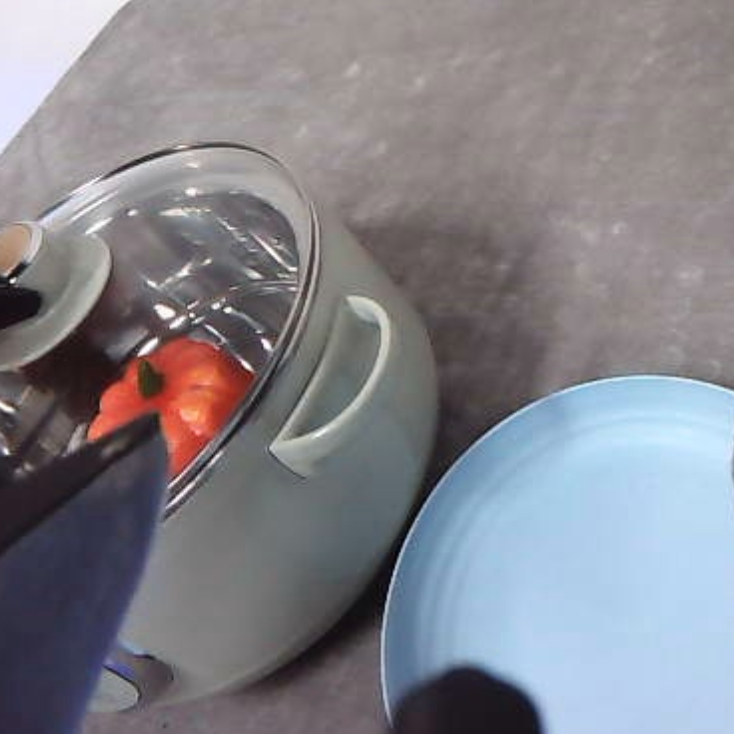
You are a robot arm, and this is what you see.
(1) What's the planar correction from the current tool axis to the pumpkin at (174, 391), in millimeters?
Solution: 124 mm left, then 128 mm down.
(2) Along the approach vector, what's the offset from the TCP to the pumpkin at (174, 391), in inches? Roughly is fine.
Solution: 9 in.
